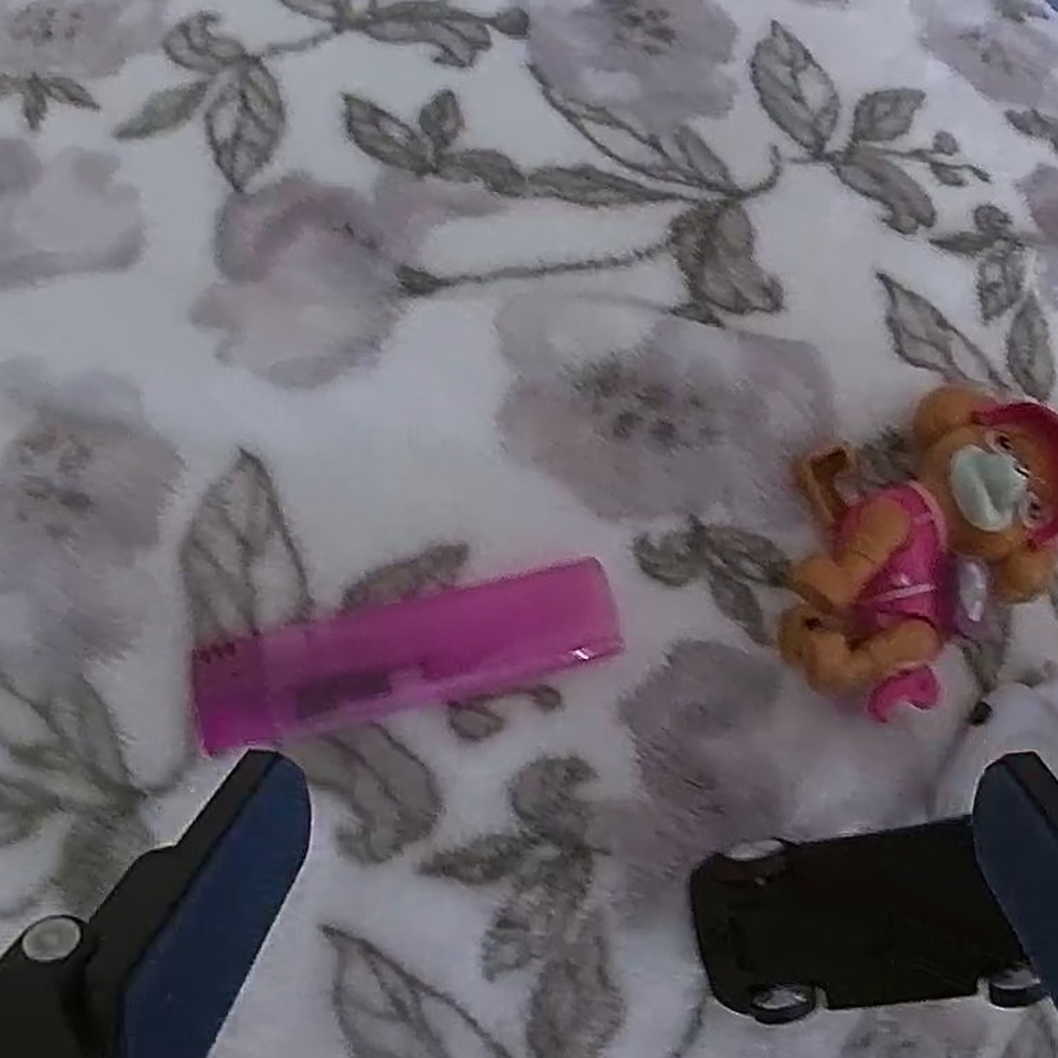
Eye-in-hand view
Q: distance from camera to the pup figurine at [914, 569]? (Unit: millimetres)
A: ~162 mm
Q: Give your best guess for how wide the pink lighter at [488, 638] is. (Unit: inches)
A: ~0.8 in
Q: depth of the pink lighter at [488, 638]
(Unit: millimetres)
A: ~153 mm
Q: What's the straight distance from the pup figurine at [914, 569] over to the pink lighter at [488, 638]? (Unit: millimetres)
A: ~83 mm
